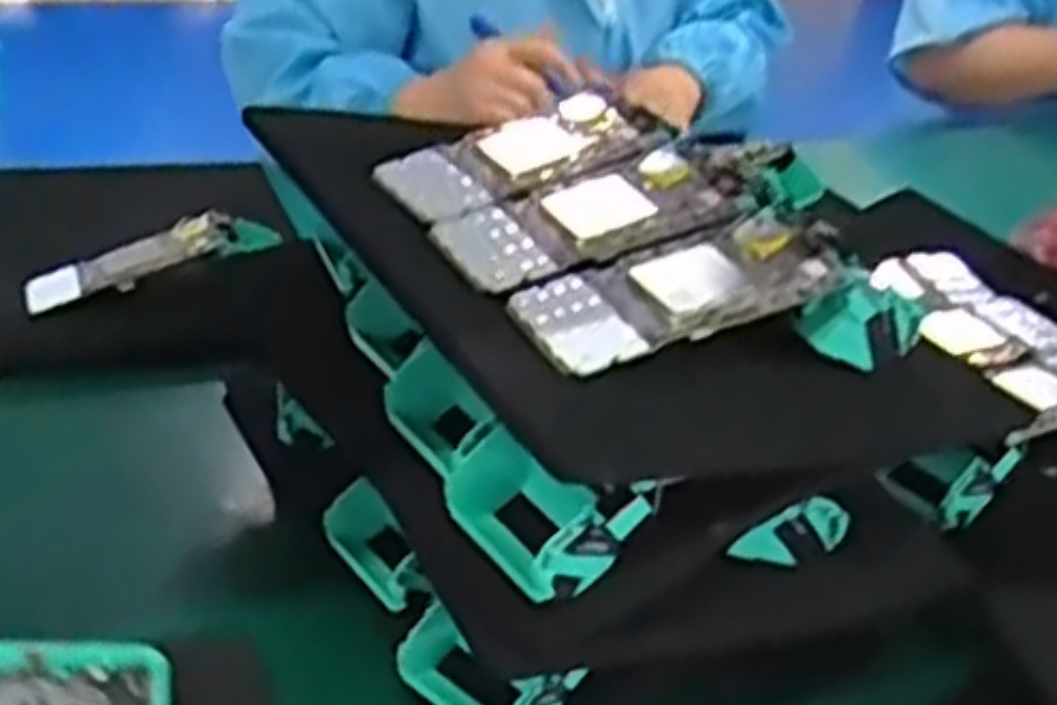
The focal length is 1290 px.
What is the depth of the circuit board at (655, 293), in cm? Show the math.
Edges: (524, 333), (834, 231)
Actual size ~ 13.6 cm
Apparent size = sqrt((834 - 524)**2 + (333 - 231)**2) = 326 px
Distance = focal length * actual size / apparent size = 1290 * 13.6 / 326 = 53.8 cm
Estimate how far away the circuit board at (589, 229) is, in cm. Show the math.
Edges: (453, 265), (792, 150)
Actual size ~ 16.3 cm
Apparent size = sqrt((792 - 453)**2 + (265 - 150)**2) = 358 px
Distance = focal length * actual size / apparent size = 1290 * 16.3 / 358 = 58.7 cm
